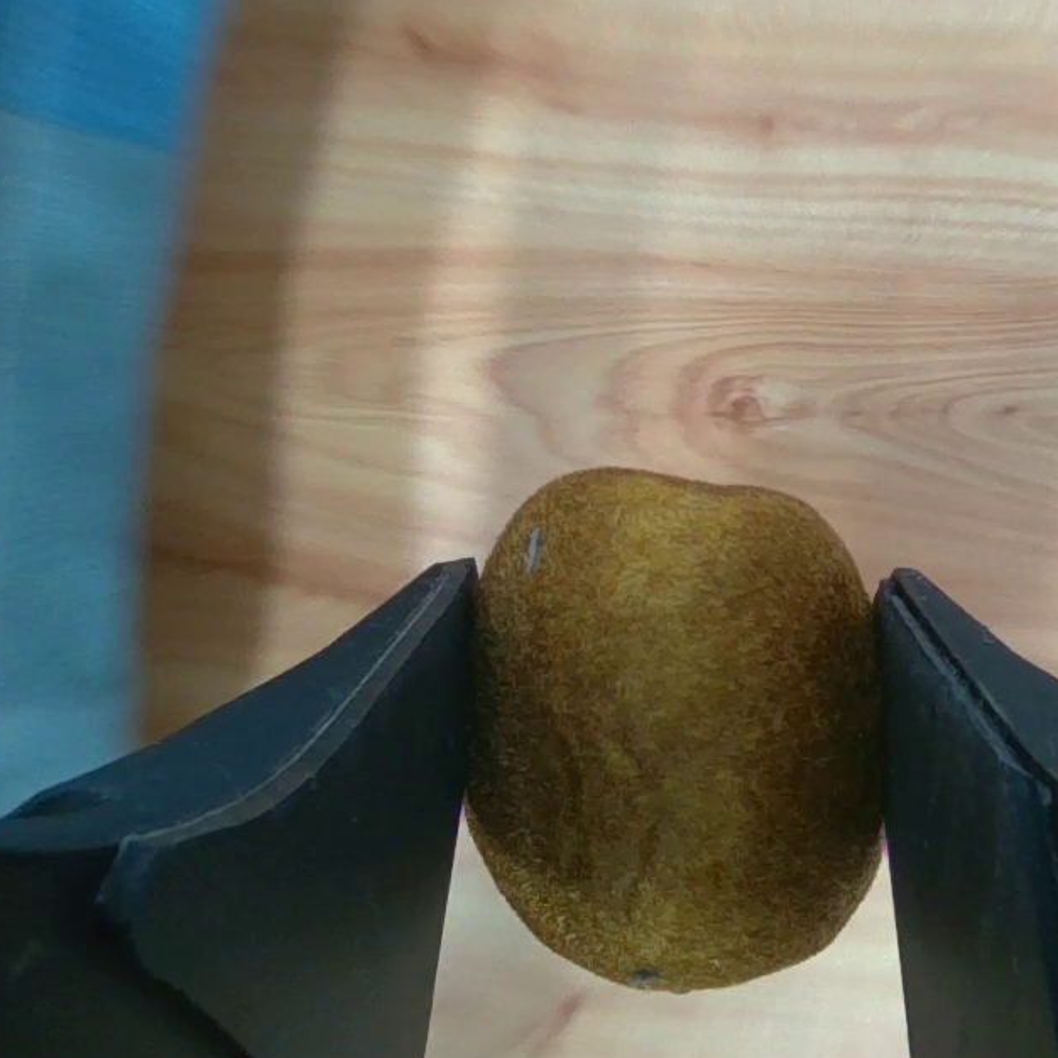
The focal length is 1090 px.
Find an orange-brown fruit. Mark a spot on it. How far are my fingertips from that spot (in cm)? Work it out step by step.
Where the fingertips would meet: at (662, 594), depth ≈ 14.9 cm
Orange-brown fruit: at (676, 702), depth ≈ 12.3 cm
Ahead = object depth - fingertip depth = 12.3 - 14.9 = -2.6 cm
Right of the fingertips ≈ 0.2 cm
Down from the fingertips ≈ 0.9 cm
Distance = √(ahead² + right² + down²) = √((-2.6)² + 0.2² + 0.9²) = 2.8 cm
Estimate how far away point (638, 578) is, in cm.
12.7
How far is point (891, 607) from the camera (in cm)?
13.1
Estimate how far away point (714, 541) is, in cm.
13.0
